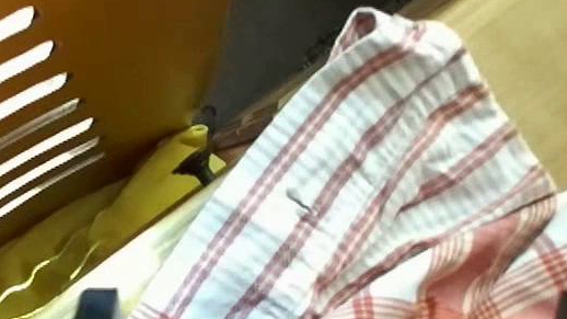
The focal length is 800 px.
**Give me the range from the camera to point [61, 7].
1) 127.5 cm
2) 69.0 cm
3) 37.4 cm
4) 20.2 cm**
3)

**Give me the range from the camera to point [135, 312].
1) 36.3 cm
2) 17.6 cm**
1)

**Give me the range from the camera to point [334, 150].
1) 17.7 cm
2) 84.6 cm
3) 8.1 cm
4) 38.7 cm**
4)

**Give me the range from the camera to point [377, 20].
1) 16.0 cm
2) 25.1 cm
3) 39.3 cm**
3)

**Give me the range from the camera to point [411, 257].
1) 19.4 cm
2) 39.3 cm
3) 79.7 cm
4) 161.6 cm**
2)

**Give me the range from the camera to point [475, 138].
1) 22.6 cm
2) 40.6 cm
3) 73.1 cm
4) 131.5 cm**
2)

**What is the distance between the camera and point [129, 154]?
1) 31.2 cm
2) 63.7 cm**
2)

